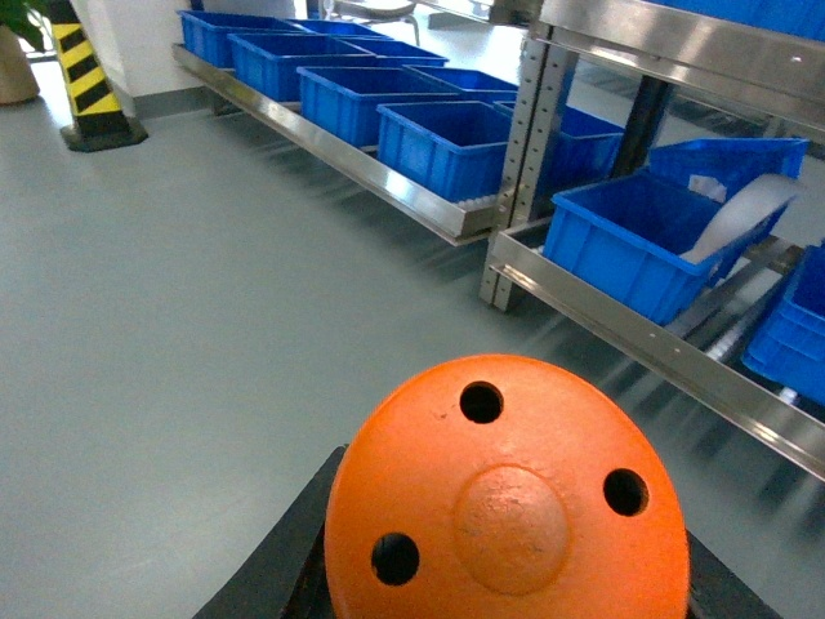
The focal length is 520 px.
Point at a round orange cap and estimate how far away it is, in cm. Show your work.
Pixel: (507, 510)
Endpoints: (333, 486), (672, 486)
Size in the image = 672 − 333 = 339 px
Real size ≈ 4.6 cm
Depth = focal length × real size ÷ size in the image = 520 × 4.6 ÷ 339 = 7.1 cm
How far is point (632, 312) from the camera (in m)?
1.123
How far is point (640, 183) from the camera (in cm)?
148.8
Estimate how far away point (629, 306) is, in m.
1.140
